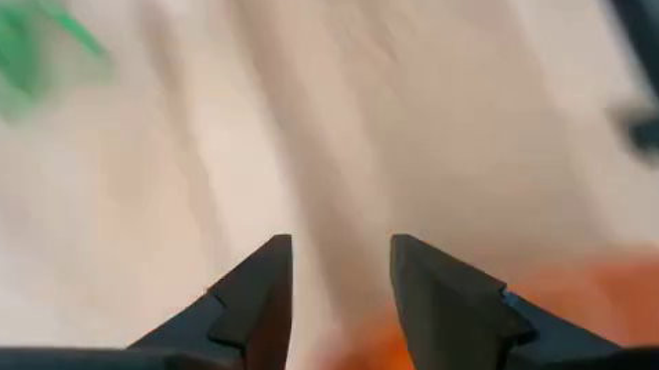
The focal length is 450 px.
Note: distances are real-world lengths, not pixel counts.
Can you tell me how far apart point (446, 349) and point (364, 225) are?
0.149 m

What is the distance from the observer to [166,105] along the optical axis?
0.757 ft

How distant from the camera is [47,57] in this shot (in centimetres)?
23.3

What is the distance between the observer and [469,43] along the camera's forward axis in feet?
0.768

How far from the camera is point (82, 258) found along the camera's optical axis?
8.77 inches

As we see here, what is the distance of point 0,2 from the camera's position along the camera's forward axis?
236mm

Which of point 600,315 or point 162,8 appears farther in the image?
point 162,8

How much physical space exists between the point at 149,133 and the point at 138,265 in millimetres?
69

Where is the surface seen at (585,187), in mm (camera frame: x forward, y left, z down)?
(227, -125, 1)

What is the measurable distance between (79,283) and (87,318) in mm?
18

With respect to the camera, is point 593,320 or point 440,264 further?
point 593,320

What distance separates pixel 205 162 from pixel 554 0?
19.9 centimetres

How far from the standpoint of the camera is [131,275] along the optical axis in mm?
222

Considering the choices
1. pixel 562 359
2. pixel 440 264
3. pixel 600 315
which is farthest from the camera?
pixel 600 315

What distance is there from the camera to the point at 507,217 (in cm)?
22.5

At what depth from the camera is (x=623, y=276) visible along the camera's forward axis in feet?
0.646

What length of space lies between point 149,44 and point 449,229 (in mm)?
184

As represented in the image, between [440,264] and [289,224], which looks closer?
[440,264]

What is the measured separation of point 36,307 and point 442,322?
0.226 meters

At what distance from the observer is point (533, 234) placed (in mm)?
225

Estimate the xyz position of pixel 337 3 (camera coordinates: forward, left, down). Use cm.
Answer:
(23.6, -0.4, -9.6)

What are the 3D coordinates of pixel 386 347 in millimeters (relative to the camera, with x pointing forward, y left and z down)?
(218, -27, 78)

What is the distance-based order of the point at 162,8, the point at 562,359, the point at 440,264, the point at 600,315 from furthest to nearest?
the point at 162,8 > the point at 600,315 > the point at 440,264 > the point at 562,359
